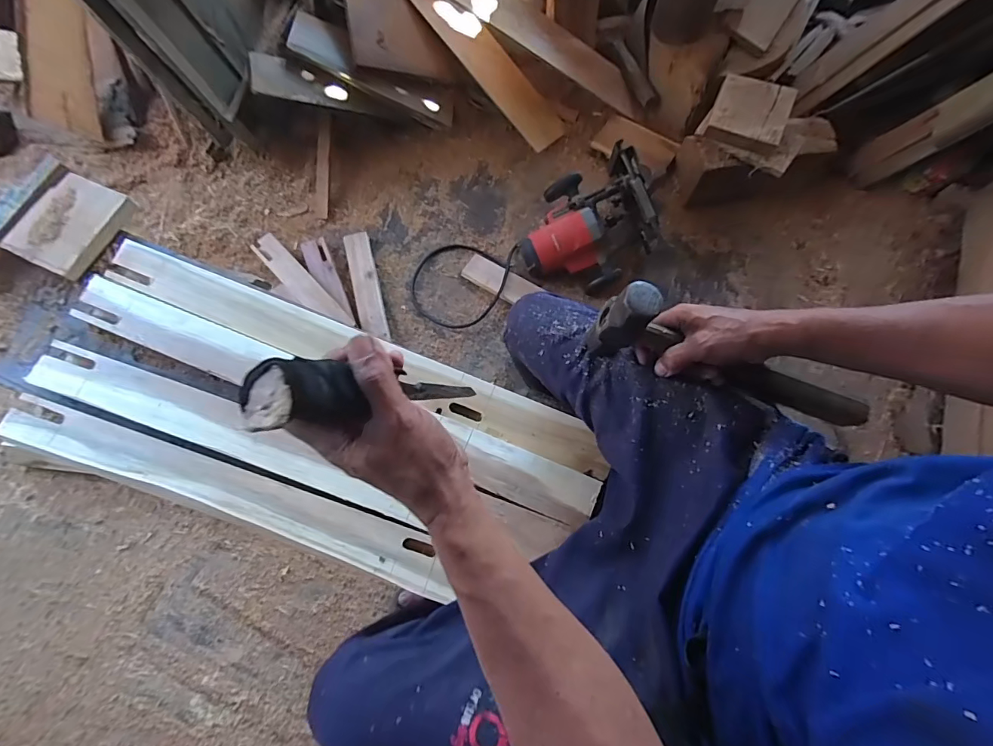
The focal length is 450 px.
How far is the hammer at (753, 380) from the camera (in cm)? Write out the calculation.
Edge pixels: (590, 329), (869, 411)
True size across the view ≈ 31.0 cm
Size in the image = √((869 - 590)² + (411 - 329)²) = 291 px
Distance = focal length × true size / size in the image = 450 × 31.0 / 291 = 47.9 cm
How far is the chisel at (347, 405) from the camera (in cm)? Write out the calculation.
Edge pixels: (238, 400), (475, 392)
True size across the view ≈ 18.8 cm
Size in the image = √((475 - 238)² + (400 - 392)²) = 237 px
Distance = focal length × true size / size in the image = 450 × 18.8 / 237 = 35.7 cm
